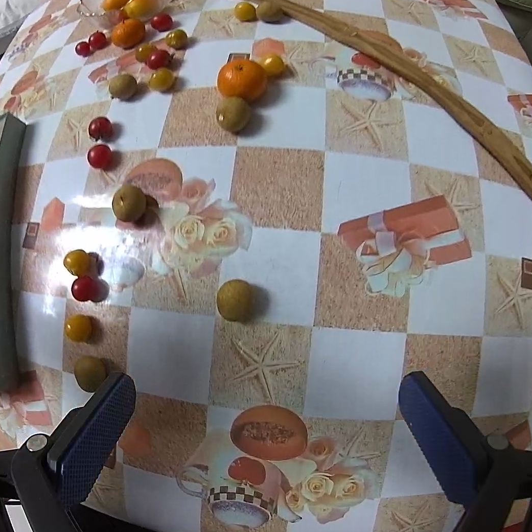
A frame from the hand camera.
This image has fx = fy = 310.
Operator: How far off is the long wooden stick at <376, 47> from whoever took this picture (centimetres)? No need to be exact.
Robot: It's 21 centimetres away.
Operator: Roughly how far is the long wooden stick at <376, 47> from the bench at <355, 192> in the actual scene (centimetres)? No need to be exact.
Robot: About 15 centimetres, straight-line.
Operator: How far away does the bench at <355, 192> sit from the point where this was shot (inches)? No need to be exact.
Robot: It's about 8 inches away.
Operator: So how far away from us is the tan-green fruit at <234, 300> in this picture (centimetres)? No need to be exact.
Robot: Close to 19 centimetres.
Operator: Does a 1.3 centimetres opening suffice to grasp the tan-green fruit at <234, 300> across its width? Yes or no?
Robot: no
